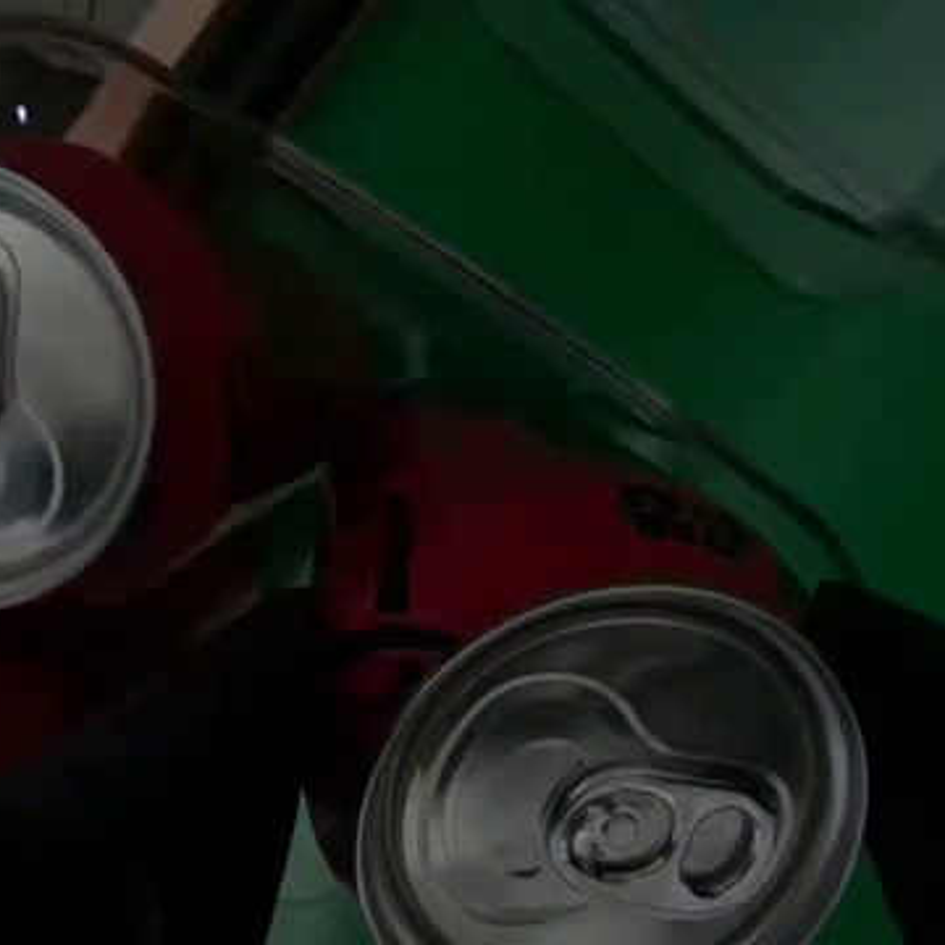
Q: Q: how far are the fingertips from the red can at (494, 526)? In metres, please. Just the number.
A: 0.021
